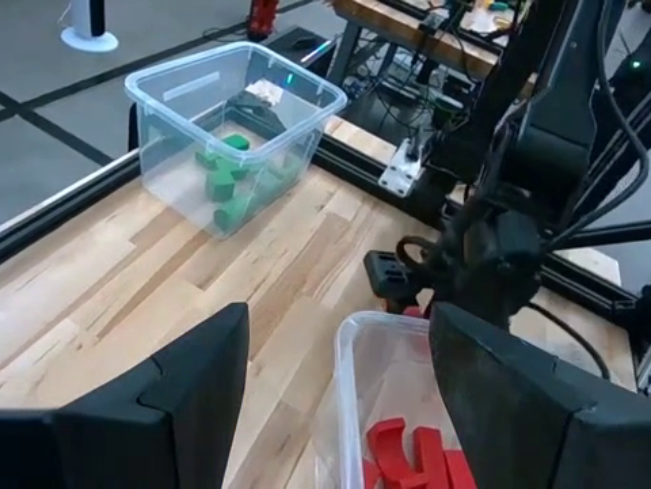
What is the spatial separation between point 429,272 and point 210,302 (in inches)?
9.48

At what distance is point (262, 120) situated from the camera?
714 millimetres

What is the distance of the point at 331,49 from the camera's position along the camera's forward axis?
78.31 inches

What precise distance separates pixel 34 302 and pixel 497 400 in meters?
0.472

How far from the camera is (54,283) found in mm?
443

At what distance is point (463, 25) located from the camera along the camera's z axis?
1.629 metres

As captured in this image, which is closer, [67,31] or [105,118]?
[105,118]

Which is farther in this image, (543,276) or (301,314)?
(543,276)

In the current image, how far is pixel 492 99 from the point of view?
0.577 meters

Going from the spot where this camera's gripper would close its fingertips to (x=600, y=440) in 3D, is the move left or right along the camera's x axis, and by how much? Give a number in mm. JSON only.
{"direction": "right", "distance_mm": 30}

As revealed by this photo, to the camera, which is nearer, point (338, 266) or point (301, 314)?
point (301, 314)

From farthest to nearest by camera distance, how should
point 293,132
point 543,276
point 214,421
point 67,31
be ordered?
point 67,31
point 543,276
point 293,132
point 214,421

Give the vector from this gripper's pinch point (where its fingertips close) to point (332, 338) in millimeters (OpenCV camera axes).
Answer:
(3, 89, 397)

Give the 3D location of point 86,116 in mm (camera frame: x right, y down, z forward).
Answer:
(-1127, -604, 2009)

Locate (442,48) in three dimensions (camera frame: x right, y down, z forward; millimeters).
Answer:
(403, -676, 1535)

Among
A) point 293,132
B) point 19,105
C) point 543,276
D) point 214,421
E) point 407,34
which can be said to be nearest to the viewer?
point 214,421

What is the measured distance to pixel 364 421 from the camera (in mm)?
447

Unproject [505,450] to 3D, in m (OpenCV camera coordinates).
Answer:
(0.031, 0.035, 0.076)

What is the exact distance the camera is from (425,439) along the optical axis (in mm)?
436

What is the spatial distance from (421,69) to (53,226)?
2.581m

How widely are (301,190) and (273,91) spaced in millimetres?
157

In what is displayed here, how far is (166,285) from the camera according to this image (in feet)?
1.594

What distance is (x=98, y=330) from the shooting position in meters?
0.424

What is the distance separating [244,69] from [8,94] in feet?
6.205

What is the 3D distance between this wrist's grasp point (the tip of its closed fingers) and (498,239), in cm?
28.5

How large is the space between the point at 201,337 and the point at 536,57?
0.575m

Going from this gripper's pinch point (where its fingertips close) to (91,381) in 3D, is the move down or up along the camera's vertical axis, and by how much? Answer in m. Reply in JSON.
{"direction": "down", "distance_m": 0.105}
